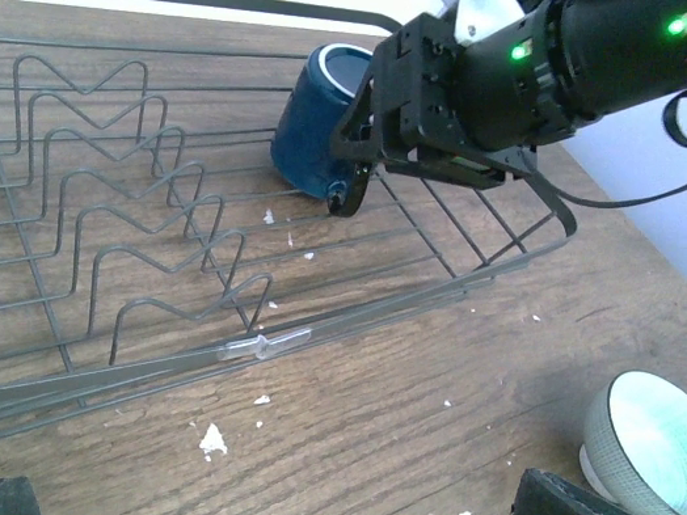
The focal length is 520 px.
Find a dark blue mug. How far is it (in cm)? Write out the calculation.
Location: (336, 66)
Endpoints: (307, 192), (330, 45)
Size in the image = sqrt((330 - 307)^2 + (192 - 45)^2) = 149 px
True size: about 10.5 cm
Depth = focal length * true size / size in the image = 520 * 10.5 / 149 = 36.6 cm
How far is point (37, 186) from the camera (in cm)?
35.4
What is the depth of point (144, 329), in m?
0.32
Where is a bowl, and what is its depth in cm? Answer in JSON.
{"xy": [632, 416], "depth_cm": 38.6}
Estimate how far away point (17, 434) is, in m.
0.26
